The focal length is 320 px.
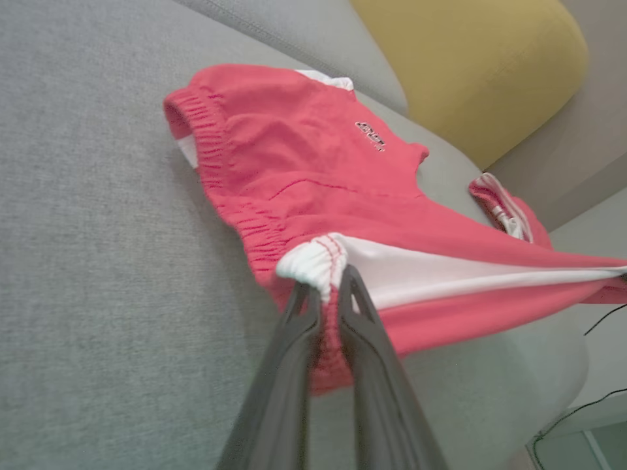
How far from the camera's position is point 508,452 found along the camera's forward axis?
9.23 inches

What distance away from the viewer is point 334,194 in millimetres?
225

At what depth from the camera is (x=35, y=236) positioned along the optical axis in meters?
0.129

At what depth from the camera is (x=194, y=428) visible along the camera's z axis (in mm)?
127

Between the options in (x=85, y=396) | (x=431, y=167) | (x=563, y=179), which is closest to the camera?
(x=85, y=396)

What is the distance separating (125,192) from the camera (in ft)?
0.522

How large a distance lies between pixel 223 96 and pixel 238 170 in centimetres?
4.5

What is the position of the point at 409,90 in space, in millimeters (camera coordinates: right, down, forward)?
(245, -372, 820)

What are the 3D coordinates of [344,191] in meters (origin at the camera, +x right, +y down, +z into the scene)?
(0.023, -0.032, 0.235)

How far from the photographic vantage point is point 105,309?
130 millimetres

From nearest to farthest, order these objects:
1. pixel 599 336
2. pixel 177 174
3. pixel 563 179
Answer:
pixel 177 174
pixel 563 179
pixel 599 336

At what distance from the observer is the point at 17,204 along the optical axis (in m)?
0.131

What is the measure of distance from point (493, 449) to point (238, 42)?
0.431 m

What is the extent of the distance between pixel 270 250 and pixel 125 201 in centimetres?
7.6

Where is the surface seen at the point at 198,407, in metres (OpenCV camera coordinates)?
(-0.048, 0.072, 0.131)

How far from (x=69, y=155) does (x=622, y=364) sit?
128.7cm

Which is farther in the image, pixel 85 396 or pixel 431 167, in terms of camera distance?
pixel 431 167

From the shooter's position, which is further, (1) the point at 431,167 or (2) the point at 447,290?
(1) the point at 431,167

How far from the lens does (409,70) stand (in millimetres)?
829

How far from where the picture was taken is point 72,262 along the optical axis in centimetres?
13.1

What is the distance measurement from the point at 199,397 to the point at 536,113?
0.987 metres

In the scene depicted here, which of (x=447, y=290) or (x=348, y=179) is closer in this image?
(x=447, y=290)
